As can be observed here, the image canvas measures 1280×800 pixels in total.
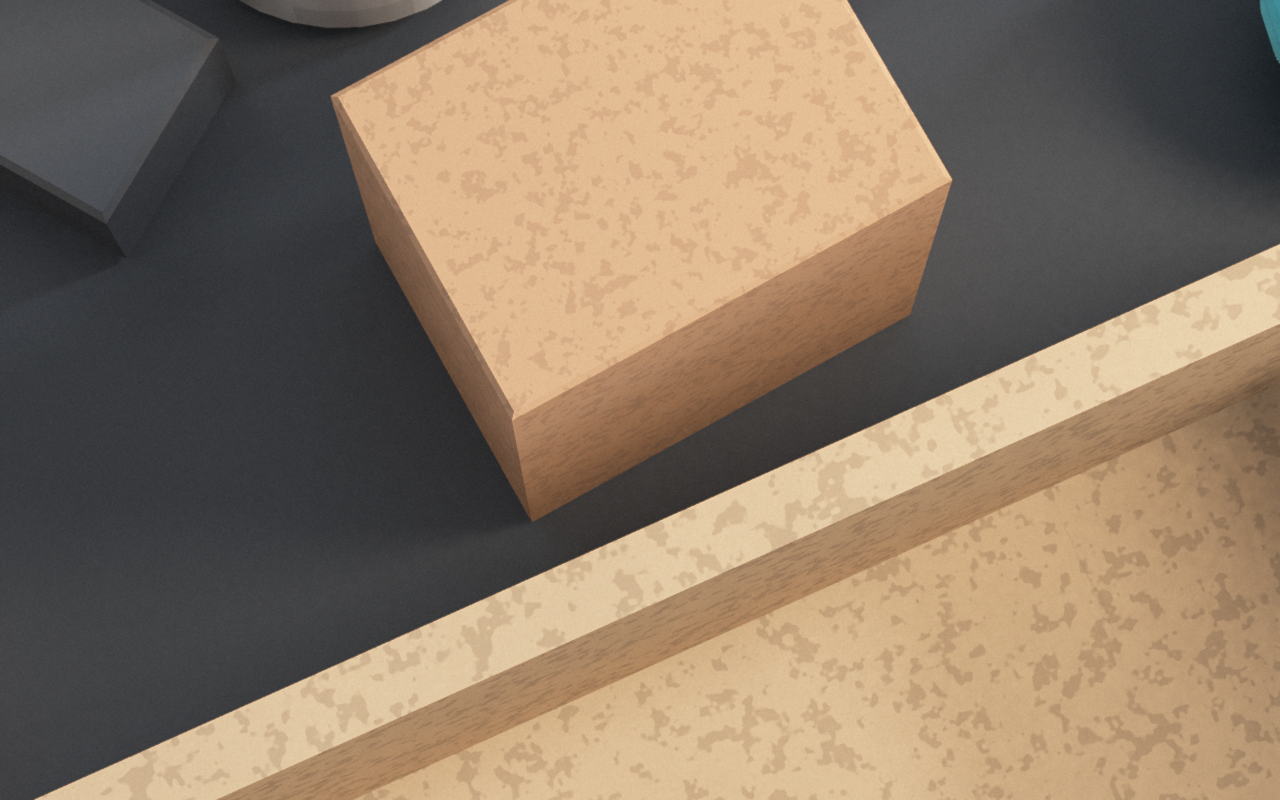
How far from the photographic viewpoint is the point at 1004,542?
2.031 feet

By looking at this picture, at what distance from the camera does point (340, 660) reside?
2.031 ft

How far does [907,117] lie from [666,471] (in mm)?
103

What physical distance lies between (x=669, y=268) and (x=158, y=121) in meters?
0.108

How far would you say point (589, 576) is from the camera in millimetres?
546

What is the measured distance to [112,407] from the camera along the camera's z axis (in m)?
0.626

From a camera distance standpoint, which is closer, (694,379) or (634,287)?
(634,287)

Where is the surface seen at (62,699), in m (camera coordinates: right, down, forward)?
(-0.090, 0.047, 0.618)

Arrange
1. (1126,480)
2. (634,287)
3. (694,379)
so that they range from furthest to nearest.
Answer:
(1126,480) → (694,379) → (634,287)

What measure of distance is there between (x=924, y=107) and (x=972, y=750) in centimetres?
10.3

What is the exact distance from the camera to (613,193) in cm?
53.8

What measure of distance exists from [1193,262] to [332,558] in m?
0.144

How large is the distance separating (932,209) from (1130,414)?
0.048 m

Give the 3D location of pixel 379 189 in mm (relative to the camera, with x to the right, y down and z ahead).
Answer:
(-36, -29, 546)

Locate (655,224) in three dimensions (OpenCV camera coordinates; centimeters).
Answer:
(0.2, -2.4, 53.8)

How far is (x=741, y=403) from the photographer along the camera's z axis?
62.2 cm

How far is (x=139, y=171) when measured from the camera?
1.994 feet

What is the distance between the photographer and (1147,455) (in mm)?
621

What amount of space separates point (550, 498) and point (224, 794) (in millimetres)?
91

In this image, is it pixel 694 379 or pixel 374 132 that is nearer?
pixel 374 132

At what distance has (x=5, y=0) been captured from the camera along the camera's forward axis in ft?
2.004

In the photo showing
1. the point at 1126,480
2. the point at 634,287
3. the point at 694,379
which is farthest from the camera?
the point at 1126,480

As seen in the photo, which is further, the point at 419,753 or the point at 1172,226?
the point at 1172,226
